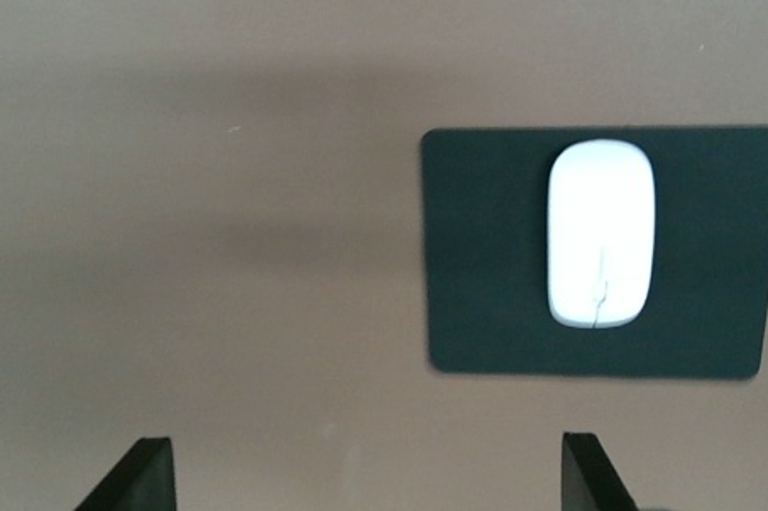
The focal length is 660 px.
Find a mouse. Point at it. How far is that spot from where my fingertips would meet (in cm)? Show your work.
Where the fingertips would meet: at (371, 446), depth ≈ 16.4 cm
Mouse: at (601, 190), depth ≈ 37.1 cm
Ahead = object depth - fingertip depth = 37.1 - 16.4 = 20.7 cm
Right of the fingertips ≈ 11.7 cm
Down from the fingertips ≈ -6.7 cm
Straight-line distance = √(ahead² + right² + down²) = √(20.7² + 11.7² + (-6.7)²) = 24.7 cm
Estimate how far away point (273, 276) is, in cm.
42.2
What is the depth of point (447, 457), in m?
0.451
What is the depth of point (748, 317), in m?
0.395
